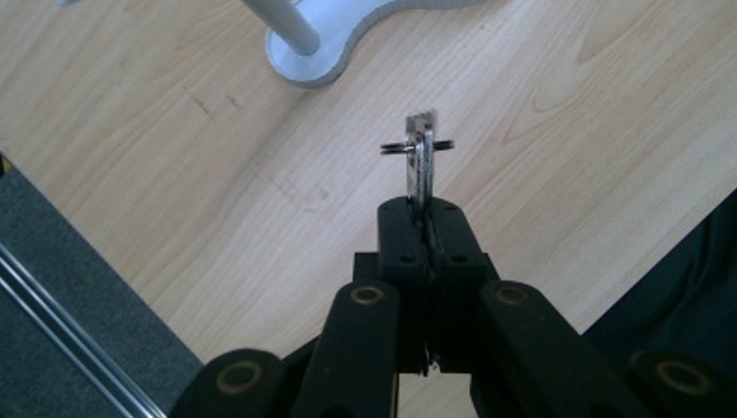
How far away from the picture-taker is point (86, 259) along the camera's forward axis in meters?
1.05

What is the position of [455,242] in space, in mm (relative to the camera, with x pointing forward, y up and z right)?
(86, -7, 19)

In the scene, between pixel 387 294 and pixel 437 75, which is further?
pixel 437 75

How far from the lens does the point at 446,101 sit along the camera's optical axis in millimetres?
281

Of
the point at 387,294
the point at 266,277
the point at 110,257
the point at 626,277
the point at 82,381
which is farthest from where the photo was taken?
the point at 82,381

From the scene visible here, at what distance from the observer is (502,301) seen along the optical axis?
7.1cm

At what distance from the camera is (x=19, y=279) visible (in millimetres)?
1091

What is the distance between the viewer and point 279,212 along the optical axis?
0.30m

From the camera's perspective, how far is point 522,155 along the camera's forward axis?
0.898ft

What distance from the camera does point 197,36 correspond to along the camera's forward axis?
1.020 feet

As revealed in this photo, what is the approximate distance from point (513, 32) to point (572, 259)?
0.16 meters

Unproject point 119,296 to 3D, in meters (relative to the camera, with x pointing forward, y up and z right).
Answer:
(1.040, -0.225, -0.640)

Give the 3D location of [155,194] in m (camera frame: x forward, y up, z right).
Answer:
(0.321, 0.012, -0.169)

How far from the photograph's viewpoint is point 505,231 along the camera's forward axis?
27.7 cm

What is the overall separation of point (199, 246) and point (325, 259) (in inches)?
4.02

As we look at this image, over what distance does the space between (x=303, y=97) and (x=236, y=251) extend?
128 mm

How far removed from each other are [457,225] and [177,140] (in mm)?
287

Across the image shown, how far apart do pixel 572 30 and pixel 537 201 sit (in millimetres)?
117

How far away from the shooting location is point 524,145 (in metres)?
0.27

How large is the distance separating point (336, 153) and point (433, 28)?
11.1 centimetres

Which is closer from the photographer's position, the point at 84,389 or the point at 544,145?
the point at 544,145

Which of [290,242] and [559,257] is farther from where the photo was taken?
[290,242]

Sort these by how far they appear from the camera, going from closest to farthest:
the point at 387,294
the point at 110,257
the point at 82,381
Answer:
the point at 387,294 → the point at 110,257 → the point at 82,381
